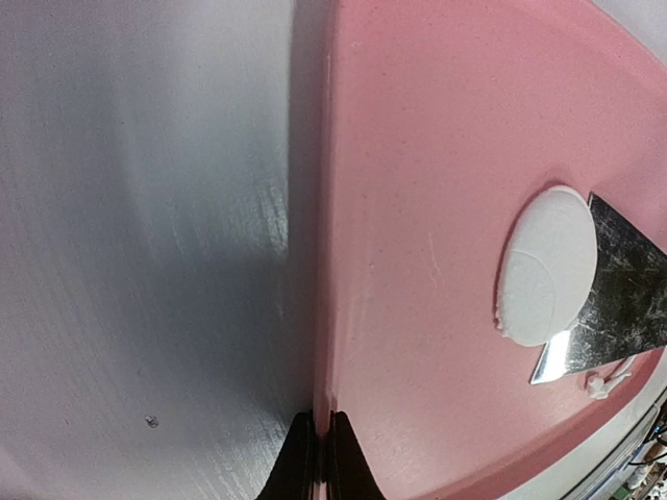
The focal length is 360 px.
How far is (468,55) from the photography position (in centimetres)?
7.8

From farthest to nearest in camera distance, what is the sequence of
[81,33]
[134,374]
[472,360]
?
[472,360] > [134,374] > [81,33]

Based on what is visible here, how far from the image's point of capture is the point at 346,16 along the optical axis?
0.218 feet

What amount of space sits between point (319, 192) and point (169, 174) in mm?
32

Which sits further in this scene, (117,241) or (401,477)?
(401,477)

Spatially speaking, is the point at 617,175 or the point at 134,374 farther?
the point at 617,175

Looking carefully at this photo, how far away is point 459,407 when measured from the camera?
0.116 meters

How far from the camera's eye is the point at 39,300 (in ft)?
0.206

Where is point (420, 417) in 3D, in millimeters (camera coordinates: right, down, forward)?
(33, 60, 110)

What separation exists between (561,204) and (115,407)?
0.149 meters

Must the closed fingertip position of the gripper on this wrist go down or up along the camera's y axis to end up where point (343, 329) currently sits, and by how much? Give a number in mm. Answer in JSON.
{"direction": "up", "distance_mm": 30}

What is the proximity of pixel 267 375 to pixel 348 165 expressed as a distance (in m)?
0.056

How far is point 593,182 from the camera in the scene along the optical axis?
0.108 metres

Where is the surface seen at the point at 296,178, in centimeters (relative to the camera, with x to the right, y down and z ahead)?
(-0.6, -1.4, 7.5)

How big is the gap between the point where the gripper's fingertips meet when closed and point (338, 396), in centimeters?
0.9

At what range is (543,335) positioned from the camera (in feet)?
0.387

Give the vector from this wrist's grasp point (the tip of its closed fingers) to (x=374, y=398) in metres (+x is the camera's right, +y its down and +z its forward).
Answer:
(0.015, -0.005, 0.006)

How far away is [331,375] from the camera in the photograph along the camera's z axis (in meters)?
0.092

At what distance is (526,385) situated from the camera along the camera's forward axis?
130 millimetres

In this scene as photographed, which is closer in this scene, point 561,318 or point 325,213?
point 325,213

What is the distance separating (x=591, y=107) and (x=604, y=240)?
2.25 inches

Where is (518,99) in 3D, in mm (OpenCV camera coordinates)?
(56, -42, 87)

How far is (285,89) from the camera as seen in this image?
0.224 ft

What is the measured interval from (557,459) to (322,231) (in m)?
0.210

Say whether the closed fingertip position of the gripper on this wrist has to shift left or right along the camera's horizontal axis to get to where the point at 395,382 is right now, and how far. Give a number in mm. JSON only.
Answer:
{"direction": "right", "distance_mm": 21}

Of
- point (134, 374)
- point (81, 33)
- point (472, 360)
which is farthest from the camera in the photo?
point (472, 360)

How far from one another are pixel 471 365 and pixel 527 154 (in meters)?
0.072
